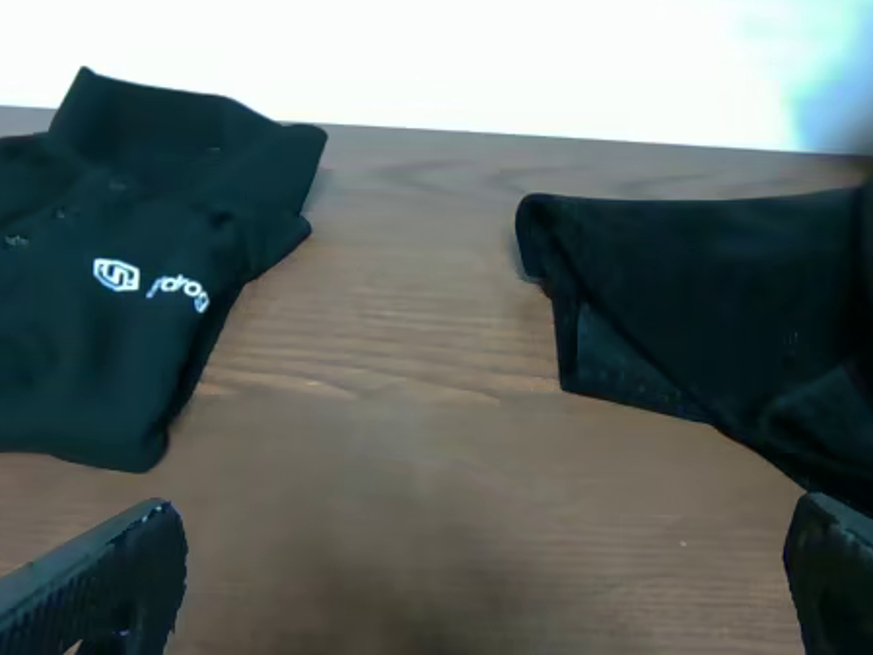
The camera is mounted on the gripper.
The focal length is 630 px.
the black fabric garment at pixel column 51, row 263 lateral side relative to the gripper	Left
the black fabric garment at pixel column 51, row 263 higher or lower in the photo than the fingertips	Higher
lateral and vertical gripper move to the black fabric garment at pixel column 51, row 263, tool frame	21.9cm left, 5.1cm down
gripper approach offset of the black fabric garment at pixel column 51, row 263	23.0cm
